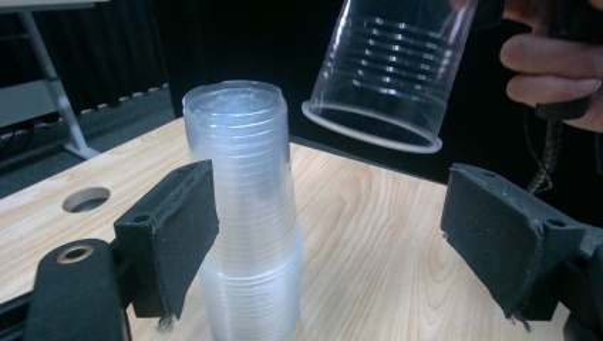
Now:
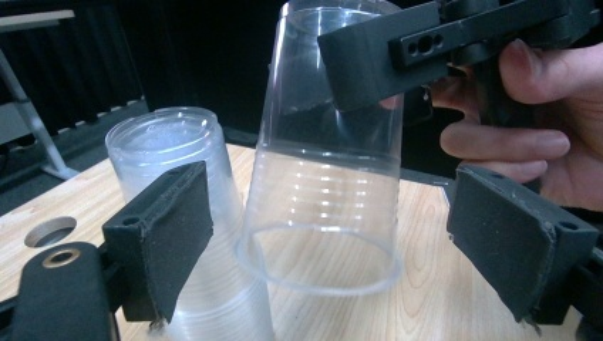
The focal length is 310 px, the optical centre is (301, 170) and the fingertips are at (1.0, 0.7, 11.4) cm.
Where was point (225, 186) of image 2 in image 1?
[282, 161]
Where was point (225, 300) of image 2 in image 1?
[265, 269]
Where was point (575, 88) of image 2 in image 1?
out of view
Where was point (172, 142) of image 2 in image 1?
[243, 110]
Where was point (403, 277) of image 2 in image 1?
[426, 272]
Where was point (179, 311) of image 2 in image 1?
[219, 272]
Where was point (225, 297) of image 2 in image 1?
[265, 267]
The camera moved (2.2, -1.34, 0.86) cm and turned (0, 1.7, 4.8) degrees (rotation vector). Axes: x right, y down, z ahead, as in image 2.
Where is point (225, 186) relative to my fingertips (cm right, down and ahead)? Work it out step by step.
In image 1: (282, 161)
Lens distortion: small
Without the rotation = (282, 161) rotated by (0, -1.7, -4.8) degrees = (272, 163)
Disparity in x = 272 - 225 = 47 px
Pixels from centre = 272 - 301 = -29 px
Depth = (focal length * move right - pixels from centre * move ahead) / disparity = (310 * 2.2 - (-29) * 0.86) / 47 = (682 - (-24.94)) / 47 = 706.94 / 47 = 15.0 cm
Right of the camera = (x - centre x) * depth / focal length = (225 - 301) * 15.0 / 310 = -3.7 cm
Down from the camera = (y - centre y) * depth / focal length = (186 - 170) * 15.0 / 310 = 0.8 cm
From the fingertips = (right, down, depth) - fingertips = (-3.7, 0.8, 15.0) - (1.0, 0.7, 11.4) = (-4.7, 0.1, 3.6) cm
Would the fingertips close on that exact spot? no
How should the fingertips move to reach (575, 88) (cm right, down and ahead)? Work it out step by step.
In image 1: out of view, so can't triangulate
Estimated depth: about 11.8 cm
Right of the camera = (x - centre x) * depth / focal length = (575 - 301) * 11.8 / 310 = 10.4 cm
Down from the camera = (y - centre y) * depth / focal length = (88 - 170) * 11.8 / 310 = -3.1 cm
From the fingertips = (right, down, depth) - fingertips = (10.4, -3.1, 11.8) - (1.0, 0.7, 11.4) = (9.4, -3.8, 0.4) cm
Would the fingertips close on that exact spot? no
